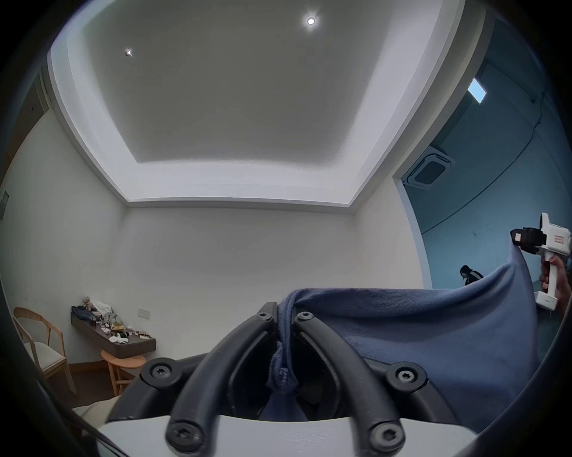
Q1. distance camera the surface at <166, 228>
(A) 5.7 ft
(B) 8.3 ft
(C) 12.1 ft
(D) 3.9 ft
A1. A

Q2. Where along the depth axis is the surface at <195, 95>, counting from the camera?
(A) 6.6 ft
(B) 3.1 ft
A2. B

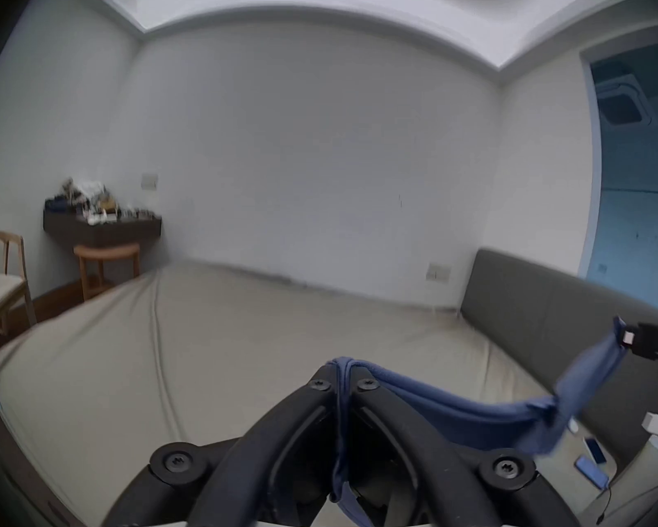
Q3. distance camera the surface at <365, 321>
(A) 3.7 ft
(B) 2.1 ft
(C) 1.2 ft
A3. A

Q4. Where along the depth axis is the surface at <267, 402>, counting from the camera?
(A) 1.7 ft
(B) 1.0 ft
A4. A

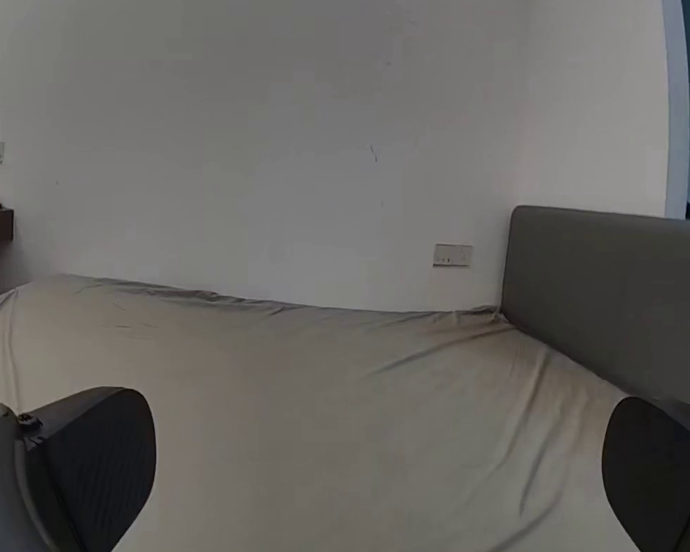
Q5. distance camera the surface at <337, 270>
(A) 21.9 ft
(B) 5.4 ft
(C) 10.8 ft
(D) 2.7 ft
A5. B

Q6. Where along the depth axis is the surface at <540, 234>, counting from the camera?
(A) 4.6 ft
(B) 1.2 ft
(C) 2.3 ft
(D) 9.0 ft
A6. A

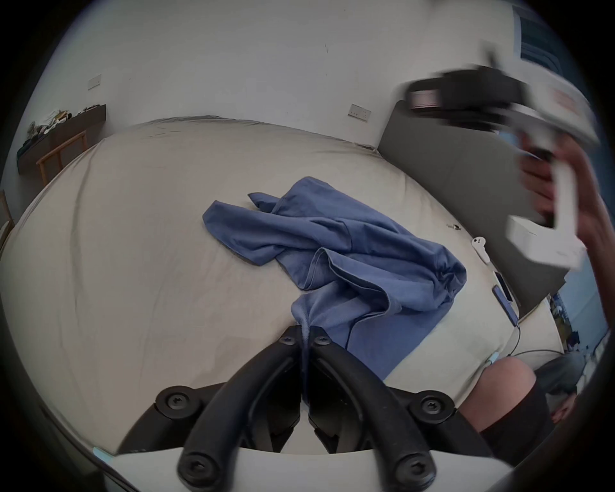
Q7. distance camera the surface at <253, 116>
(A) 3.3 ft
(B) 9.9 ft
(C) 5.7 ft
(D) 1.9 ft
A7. A

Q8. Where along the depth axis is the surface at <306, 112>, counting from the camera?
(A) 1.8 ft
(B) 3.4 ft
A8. B

